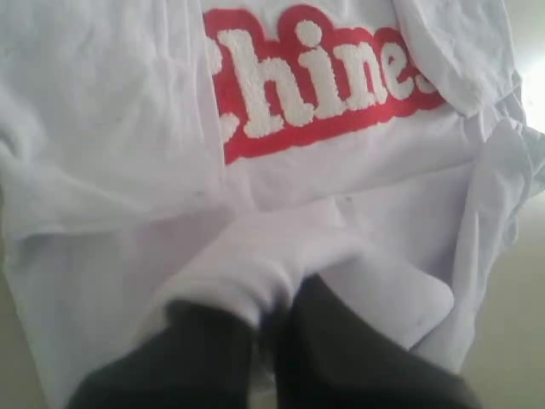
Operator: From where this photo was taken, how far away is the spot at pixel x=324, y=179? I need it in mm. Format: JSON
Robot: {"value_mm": 267}
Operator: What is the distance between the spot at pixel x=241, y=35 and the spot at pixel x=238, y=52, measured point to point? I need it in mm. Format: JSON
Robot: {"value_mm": 11}
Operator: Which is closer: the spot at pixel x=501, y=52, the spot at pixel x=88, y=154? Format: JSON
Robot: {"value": "spot at pixel x=88, y=154"}
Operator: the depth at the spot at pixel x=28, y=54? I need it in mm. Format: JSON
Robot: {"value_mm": 180}
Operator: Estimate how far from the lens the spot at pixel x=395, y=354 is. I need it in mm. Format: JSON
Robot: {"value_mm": 65}
